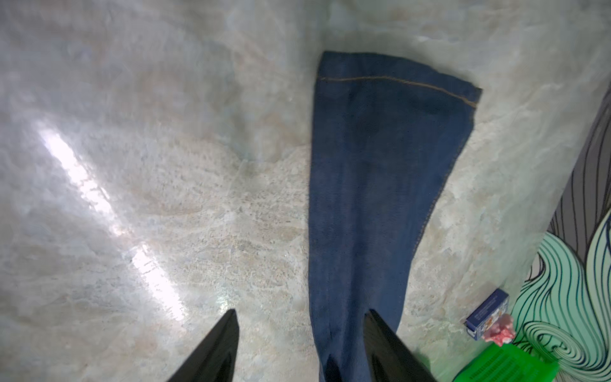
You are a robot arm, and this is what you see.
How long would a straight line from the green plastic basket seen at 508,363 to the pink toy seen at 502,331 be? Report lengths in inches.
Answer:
7in.
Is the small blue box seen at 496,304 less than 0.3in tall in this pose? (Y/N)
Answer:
N.
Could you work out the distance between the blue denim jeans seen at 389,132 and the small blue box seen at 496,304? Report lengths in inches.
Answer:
18in.
